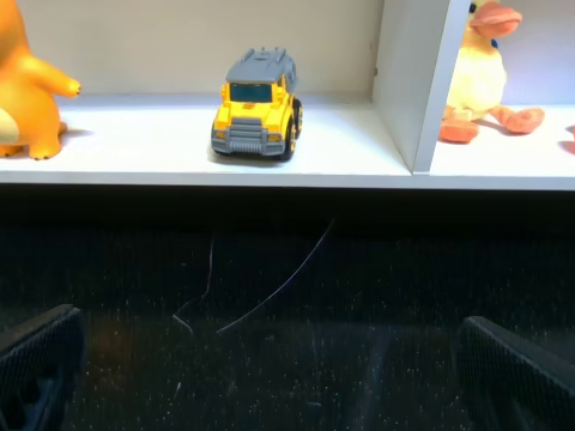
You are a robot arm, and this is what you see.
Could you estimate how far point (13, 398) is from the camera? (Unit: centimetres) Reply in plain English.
About 7.0 cm.
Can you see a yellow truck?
Yep.
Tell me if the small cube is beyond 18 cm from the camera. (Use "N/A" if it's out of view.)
N/A
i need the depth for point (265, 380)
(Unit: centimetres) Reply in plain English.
It's 25.3 cm away.
